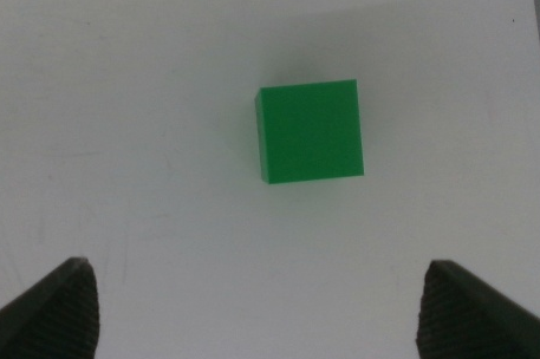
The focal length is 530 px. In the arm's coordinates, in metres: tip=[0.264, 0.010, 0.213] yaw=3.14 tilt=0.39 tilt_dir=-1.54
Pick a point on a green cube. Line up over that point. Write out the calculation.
Green cube: at (308, 118)
Spot straight below the gripper: (247, 220)
Offset right in the picture ≈ 0.030 m
Offset up in the picture ≈ 0.055 m
Picture right, in the arm's axes = (cos(yaw), sin(yaw)) = (cos(3.14), sin(3.14)) = (-1.000, 0.002)
Picture up, in the arm's axes = (-sin(yaw), cos(yaw)) = (-0.002, -1.000)
Move = offset right × picture right + offset up × picture up = 0.030 × (-1.000, 0.002) + 0.055 × (-0.002, -1.000) = (-0.030, -0.055) m
New position = tip + move = (0.264, 0.010) + (-0.030, -0.055) = (0.234, -0.045) m
Distance to move = √((-0.030)² + (-0.055)²) = 0.063 m
Lined up before the move (within 0.02 m)? 0.063 ≥ 0.02, so no
